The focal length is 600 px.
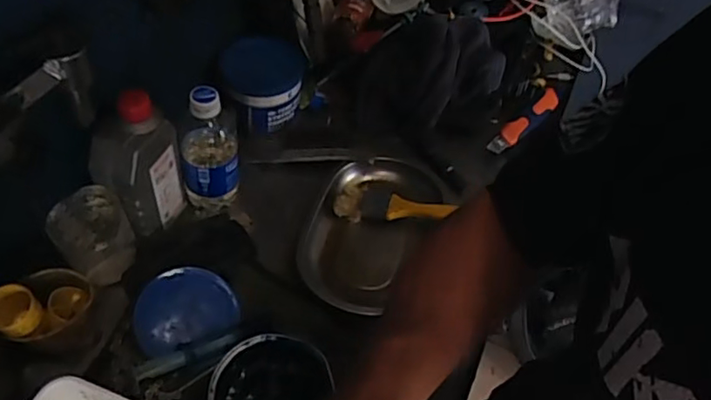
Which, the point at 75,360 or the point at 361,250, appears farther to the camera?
the point at 361,250

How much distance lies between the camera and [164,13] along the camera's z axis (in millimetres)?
573

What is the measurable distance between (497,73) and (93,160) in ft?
1.70

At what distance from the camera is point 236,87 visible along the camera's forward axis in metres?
0.71

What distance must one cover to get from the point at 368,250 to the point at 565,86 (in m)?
0.47

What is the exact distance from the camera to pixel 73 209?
23.60 inches

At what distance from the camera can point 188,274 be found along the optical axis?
605mm

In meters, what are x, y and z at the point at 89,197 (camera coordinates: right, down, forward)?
(-0.268, -0.003, 0.598)

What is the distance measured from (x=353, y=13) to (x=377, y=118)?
16.7 cm

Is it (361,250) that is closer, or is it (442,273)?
(442,273)

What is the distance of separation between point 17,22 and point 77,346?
0.32 metres

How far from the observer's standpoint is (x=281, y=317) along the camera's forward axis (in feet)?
2.05

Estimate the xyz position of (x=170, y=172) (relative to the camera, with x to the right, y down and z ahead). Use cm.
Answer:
(-19.7, -3.0, 63.1)

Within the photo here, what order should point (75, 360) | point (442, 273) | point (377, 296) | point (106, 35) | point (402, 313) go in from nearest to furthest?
point (402, 313) → point (442, 273) → point (106, 35) → point (75, 360) → point (377, 296)

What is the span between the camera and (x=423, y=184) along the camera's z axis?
759mm

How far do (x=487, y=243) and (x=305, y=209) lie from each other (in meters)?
0.36

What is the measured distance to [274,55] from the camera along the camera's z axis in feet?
2.45

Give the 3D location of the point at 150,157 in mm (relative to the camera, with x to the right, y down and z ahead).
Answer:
(-200, -42, 580)

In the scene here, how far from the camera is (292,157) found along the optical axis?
765mm

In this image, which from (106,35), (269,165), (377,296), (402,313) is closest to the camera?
(402,313)

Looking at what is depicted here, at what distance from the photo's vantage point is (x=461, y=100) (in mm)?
789

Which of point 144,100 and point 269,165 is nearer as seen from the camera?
point 144,100

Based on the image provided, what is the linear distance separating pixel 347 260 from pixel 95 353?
0.28 m
